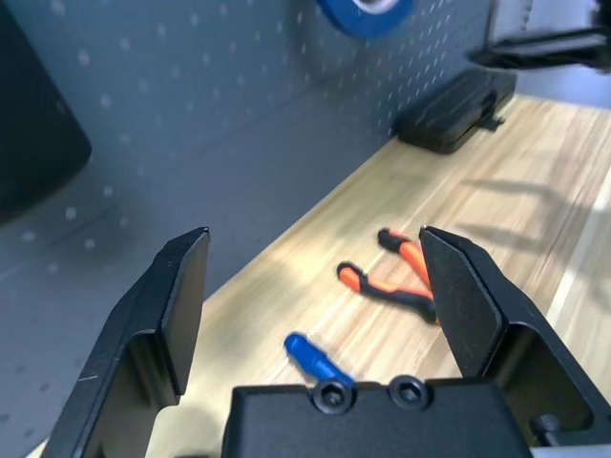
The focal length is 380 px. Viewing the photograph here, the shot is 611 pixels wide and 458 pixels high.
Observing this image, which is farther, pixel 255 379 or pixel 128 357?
pixel 255 379

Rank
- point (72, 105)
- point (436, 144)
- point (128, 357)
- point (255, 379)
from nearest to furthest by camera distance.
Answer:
point (128, 357) → point (72, 105) → point (255, 379) → point (436, 144)

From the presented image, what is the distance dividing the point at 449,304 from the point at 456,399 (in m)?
0.048

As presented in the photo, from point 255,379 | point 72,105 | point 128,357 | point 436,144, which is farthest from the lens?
point 436,144

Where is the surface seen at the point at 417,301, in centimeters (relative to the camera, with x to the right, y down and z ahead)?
(8.8, 5.4, 29.0)

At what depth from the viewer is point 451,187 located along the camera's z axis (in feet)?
1.314

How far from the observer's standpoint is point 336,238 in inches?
14.87

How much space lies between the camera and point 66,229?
0.210 m

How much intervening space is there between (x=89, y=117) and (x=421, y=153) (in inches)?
14.55

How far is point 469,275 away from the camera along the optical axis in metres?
0.094

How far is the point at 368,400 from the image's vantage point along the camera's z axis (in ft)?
0.198

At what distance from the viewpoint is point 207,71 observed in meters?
0.236

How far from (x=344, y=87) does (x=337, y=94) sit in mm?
12

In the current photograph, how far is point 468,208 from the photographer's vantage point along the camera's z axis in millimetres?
371

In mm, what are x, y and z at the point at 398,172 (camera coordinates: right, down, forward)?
(111, -70, 440)

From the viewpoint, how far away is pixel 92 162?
0.208 metres

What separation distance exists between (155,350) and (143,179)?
0.571 feet

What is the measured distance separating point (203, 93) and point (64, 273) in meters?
0.138

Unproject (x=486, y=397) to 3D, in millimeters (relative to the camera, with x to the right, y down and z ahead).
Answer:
(30, 27, 61)

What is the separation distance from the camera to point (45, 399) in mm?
234

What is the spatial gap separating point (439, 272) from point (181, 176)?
19.1cm

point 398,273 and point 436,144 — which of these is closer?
point 398,273

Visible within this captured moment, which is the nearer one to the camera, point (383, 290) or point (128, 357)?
point (128, 357)
